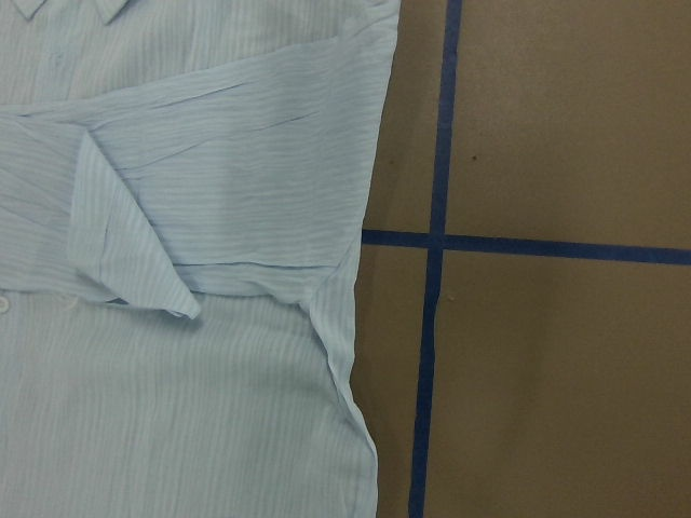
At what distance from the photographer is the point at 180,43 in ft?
1.186

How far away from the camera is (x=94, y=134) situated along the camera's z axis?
1.201 feet

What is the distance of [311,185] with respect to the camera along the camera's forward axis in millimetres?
334

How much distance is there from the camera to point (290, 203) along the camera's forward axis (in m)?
0.337

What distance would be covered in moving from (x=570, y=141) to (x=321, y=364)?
215 mm

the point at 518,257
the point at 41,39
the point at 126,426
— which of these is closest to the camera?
the point at 518,257

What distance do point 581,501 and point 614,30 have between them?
298mm

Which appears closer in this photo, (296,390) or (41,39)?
(296,390)

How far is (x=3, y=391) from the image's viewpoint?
0.356 metres

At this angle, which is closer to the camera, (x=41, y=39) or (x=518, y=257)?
(x=518, y=257)

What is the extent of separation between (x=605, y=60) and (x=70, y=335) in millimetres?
407

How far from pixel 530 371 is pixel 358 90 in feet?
0.688

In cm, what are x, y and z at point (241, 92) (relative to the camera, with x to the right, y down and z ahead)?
(-7.5, -11.7, 35.3)

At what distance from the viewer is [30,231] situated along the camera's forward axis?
14.30 inches

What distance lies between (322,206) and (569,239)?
15.9cm

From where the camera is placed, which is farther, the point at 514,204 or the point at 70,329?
the point at 70,329

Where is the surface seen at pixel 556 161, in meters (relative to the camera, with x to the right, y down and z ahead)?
(0.135, -0.062, 0.321)

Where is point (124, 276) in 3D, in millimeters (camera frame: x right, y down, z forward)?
(-148, 13, 332)

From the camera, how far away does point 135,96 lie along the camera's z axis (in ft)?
1.194

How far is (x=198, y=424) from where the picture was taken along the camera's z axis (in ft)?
1.099

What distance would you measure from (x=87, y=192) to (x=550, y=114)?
0.318 metres

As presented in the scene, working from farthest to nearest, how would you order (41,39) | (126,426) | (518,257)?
(41,39) > (126,426) > (518,257)

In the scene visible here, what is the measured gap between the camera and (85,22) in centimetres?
37.5
